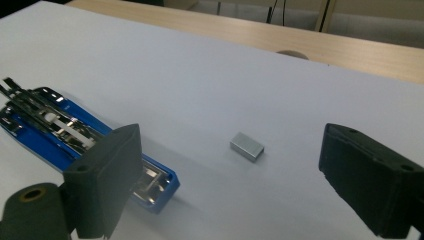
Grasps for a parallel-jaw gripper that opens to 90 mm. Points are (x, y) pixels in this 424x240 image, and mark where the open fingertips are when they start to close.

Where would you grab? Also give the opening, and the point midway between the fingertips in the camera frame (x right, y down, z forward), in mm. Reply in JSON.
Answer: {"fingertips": [[232, 162], [259, 133]], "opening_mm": 35, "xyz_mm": [28, 22, 172]}

